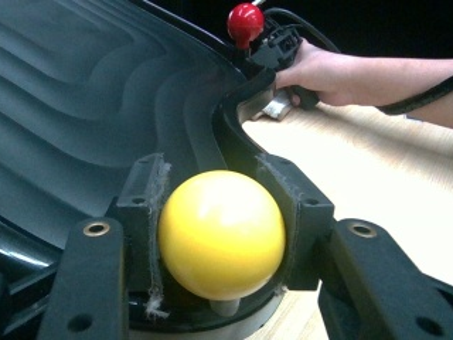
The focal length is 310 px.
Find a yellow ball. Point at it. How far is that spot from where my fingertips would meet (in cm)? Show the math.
Where the fingertips would meet: pixel (210, 175), depth ~ 11.2 cm
Yellow ball: pixel (221, 227), depth ~ 7.8 cm
Forward = object depth - fingertip depth = 7.8 - 11.2 = -3.4 cm
Right of the fingertips ~ 0.0 cm
Down from the fingertips ~ 1.2 cm
Straight-line distance = sqrt(forward**2 + right**2 + down**2) = sqrt((-3.4)**2 + 0.0**2 + 1.2**2) = 3.6 cm
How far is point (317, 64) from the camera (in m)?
0.378
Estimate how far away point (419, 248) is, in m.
0.241
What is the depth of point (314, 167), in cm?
33.0
